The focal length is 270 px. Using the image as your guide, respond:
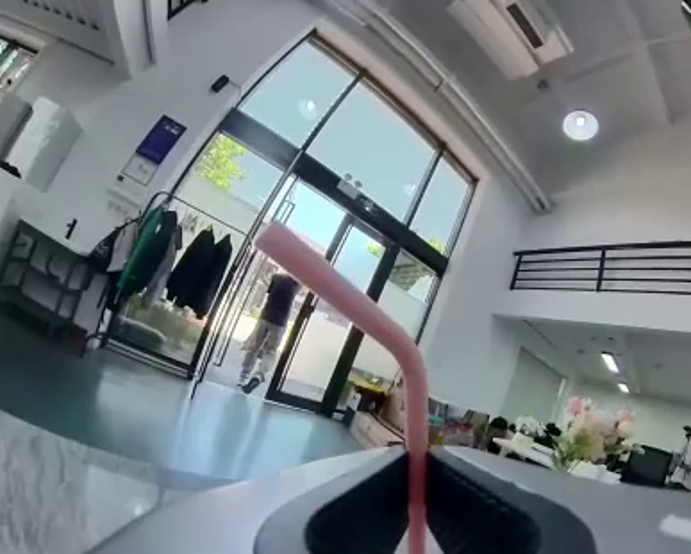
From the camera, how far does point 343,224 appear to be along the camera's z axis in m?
3.437

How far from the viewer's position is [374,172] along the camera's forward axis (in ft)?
11.993

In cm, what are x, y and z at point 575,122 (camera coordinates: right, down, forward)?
(311.7, -243.4, 277.9)

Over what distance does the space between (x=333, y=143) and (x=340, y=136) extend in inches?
6.17

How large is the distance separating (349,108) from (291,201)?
158.8 cm

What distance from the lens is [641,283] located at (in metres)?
2.238

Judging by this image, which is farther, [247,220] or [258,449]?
[247,220]

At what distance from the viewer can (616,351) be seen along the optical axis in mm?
3053

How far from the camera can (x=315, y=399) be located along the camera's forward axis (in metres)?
3.170

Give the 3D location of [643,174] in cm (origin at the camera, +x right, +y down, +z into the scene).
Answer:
(465.9, -198.0, 264.5)

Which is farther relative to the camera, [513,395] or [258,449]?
[513,395]

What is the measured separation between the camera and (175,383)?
232.9cm

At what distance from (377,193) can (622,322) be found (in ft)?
12.253

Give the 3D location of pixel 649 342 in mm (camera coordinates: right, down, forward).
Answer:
(4533, 849, 2356)

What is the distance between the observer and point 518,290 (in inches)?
154.50

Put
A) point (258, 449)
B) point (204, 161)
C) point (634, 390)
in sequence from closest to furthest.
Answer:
point (258, 449)
point (204, 161)
point (634, 390)

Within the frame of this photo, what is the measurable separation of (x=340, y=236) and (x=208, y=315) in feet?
5.677

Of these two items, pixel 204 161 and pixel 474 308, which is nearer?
pixel 204 161

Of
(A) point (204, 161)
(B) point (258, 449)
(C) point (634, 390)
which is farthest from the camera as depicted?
(C) point (634, 390)

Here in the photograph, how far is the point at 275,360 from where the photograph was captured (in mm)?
3030

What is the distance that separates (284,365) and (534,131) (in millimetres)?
5786

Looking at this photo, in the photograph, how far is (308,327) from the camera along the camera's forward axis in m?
3.198

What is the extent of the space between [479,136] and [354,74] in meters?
2.171
